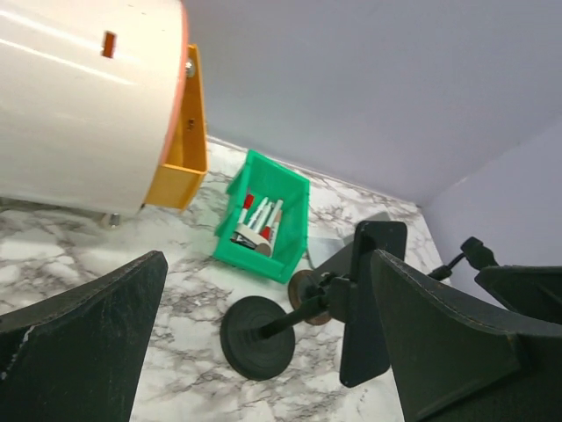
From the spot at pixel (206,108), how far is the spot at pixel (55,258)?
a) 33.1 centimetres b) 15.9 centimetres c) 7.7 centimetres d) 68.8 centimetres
a

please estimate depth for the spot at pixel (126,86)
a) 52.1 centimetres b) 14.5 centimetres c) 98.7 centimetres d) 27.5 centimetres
d

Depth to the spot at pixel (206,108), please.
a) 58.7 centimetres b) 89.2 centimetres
a

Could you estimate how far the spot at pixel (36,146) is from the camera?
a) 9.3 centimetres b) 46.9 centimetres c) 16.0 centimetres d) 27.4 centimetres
d

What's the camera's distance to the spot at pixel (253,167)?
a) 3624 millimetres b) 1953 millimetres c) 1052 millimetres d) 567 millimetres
d

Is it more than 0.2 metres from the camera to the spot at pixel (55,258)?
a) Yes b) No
a

